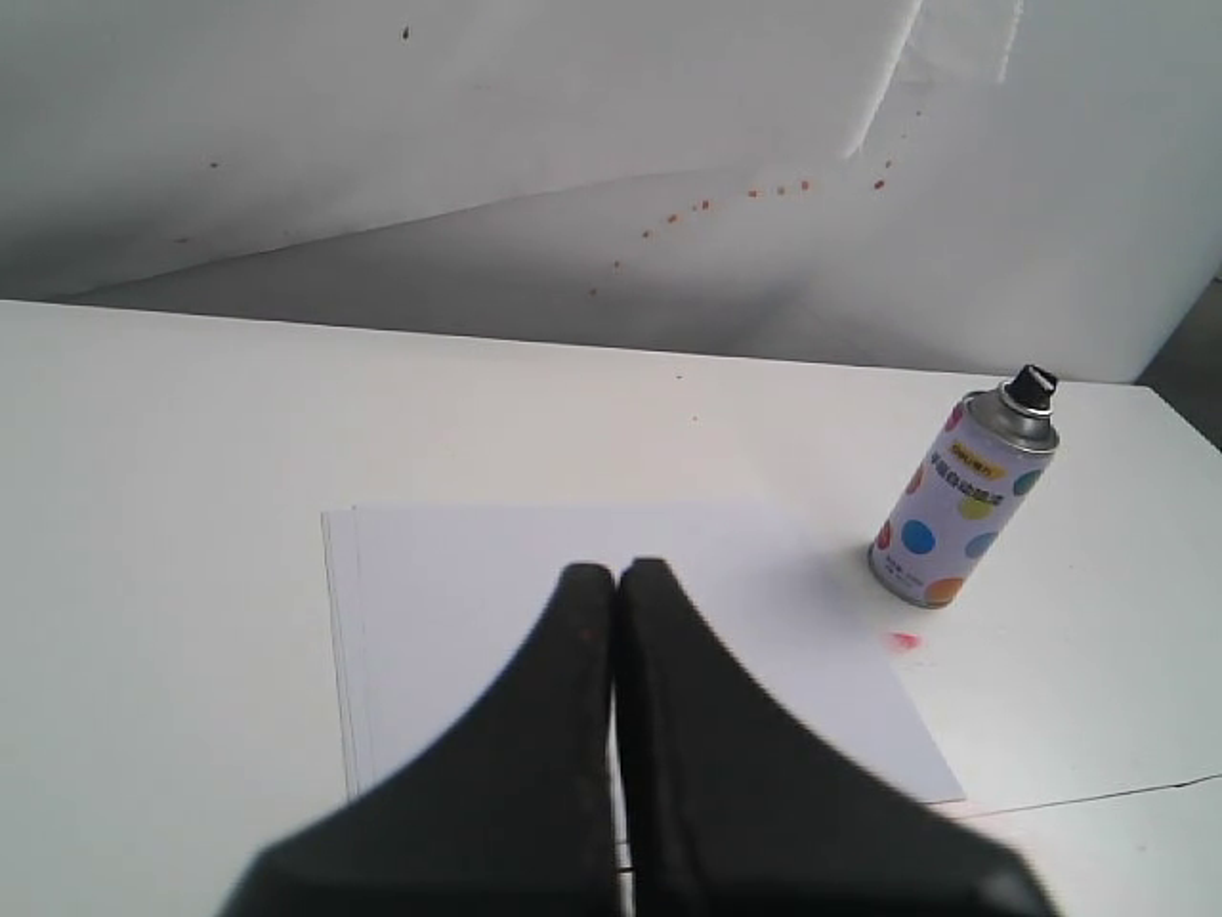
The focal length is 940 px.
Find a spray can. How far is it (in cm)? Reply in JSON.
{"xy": [990, 453], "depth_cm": 54.0}
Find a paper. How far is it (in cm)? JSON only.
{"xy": [440, 587], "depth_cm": 51.7}
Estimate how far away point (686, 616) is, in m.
0.101
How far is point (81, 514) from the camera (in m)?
0.489
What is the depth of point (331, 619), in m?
0.481
